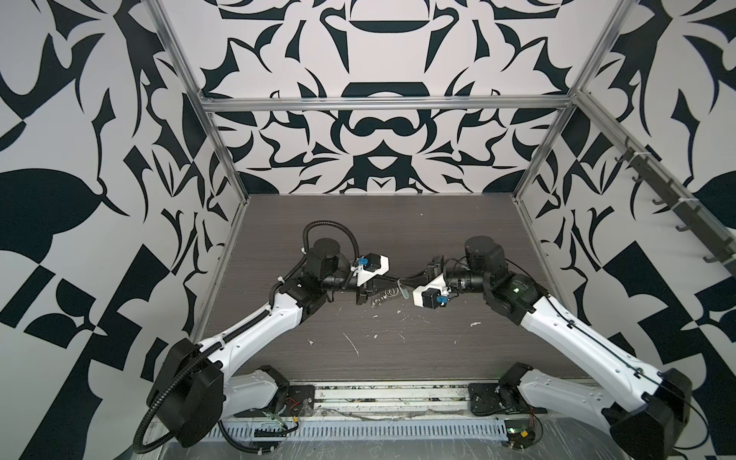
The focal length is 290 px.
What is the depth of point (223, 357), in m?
0.431
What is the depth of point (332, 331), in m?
0.876
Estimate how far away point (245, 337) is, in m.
0.473
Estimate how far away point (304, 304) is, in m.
0.568
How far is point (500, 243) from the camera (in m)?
0.544
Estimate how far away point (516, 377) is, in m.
0.658
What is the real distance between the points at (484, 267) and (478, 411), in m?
0.431
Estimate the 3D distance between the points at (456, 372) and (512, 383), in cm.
18.3
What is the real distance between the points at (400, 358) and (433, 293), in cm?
38.2
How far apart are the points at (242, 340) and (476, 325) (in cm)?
68.8
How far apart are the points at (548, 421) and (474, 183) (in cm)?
84.0
